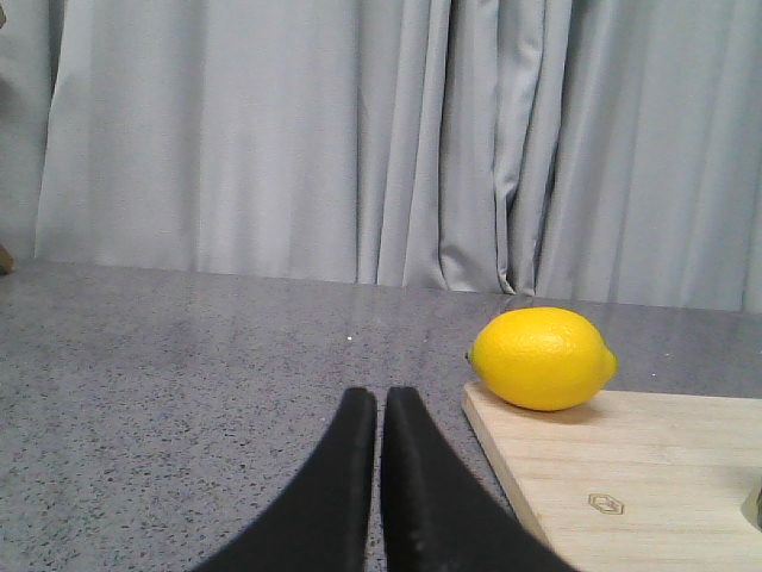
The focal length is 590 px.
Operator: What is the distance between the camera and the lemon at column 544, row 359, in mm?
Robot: Its depth is about 356 mm.
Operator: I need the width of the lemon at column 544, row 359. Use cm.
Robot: 7.5 cm, roughly.
